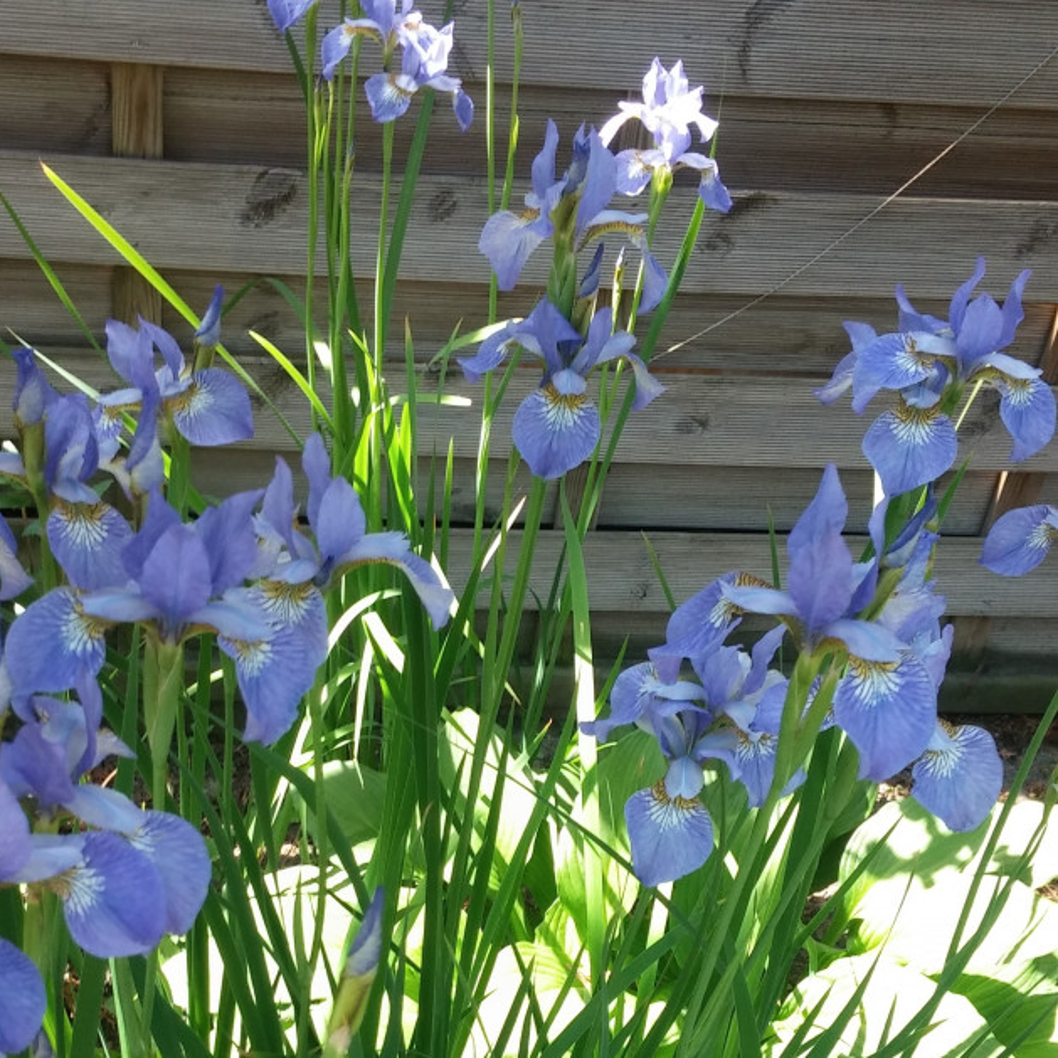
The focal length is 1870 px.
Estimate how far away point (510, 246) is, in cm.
93.9
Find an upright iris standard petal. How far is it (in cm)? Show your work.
Position in the image: (821, 555)
Edges: (816, 626), (826, 466)
Size in the image = sqrt((826 - 816)**2 + (626 - 466)**2) = 160 px
Actual size ~ 5.9 cm
Distance from the camera = focal length * actual size / size in the image = 1870 * 5.9 / 160 = 69.0 cm
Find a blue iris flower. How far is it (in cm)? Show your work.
Position in the image: (305, 587)
Edges: (254, 739), (349, 486)
Size in the image = sqrt((349 - 254)**2 + (739 - 486)**2) = 270 px
Actual size ~ 10.6 cm
Distance from the camera = focal length * actual size / size in the image = 1870 * 10.6 / 270 = 73.4 cm
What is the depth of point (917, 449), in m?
0.791
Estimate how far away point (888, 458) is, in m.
0.788
